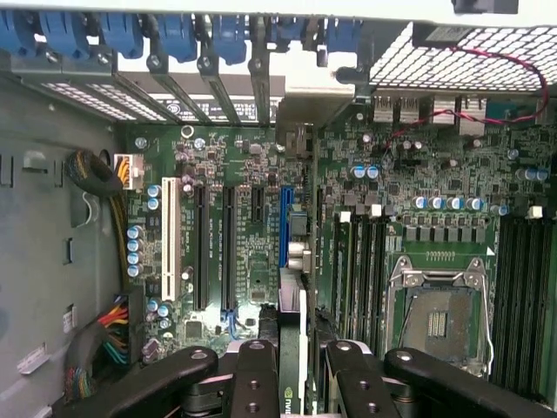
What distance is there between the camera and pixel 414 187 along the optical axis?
25.0 centimetres

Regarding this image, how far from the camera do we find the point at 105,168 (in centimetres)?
21.0

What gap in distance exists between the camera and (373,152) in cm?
24.6

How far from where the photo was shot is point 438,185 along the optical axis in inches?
9.84

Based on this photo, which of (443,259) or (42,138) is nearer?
(42,138)

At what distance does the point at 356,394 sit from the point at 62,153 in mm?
184

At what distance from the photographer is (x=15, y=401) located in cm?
15.2

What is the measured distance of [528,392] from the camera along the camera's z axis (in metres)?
0.26

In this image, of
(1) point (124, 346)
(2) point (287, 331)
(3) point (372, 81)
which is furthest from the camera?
(1) point (124, 346)

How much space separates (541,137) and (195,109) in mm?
248

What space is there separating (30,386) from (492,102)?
0.31 m

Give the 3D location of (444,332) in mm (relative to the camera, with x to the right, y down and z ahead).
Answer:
(126, 90, 257)

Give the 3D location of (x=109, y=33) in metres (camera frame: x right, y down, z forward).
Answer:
(-0.060, -0.064, 0.122)

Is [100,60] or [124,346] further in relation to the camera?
[124,346]

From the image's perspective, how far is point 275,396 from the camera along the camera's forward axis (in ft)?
0.26

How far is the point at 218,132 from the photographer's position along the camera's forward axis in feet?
0.80

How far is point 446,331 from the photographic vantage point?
0.26 m

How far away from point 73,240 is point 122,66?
0.11 meters

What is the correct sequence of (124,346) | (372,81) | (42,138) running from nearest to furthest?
(42,138) → (372,81) → (124,346)

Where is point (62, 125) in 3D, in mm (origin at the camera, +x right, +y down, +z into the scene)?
(-114, -46, 179)

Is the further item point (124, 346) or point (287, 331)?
point (124, 346)

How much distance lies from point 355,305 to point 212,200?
13.0 centimetres

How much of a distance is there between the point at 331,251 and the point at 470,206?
0.11 m
